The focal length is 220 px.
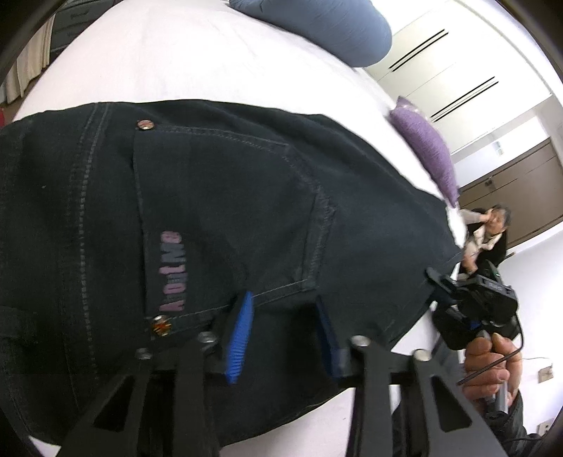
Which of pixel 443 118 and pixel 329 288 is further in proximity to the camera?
pixel 443 118

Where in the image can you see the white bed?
(169,59)

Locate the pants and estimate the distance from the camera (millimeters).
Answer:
(246,218), 128 millimeters

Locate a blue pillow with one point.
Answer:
(323, 25)

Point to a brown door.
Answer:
(520, 196)

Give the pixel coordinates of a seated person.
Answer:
[489,232]

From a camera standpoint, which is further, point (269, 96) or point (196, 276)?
point (269, 96)

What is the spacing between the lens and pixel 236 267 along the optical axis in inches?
4.61

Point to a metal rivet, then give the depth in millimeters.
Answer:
[144, 123], 98 millimeters

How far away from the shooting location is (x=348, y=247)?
16.1 centimetres

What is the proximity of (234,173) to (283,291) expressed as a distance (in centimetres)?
7.9

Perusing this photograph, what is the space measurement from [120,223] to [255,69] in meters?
0.301

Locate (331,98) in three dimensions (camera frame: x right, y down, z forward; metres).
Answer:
(0.095, -0.278, 0.342)

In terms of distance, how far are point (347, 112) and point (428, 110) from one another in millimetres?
2118

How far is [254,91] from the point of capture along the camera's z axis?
0.213m

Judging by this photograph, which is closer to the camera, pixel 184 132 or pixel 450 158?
pixel 184 132

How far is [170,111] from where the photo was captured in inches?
4.52

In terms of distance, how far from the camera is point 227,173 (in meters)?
0.127

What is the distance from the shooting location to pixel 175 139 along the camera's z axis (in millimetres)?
108

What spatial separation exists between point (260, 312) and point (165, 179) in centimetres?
9.1

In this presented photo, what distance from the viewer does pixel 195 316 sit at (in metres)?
0.099

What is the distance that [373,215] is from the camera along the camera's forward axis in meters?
0.188

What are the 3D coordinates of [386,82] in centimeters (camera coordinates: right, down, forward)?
(113.6, -175.8, 167.9)
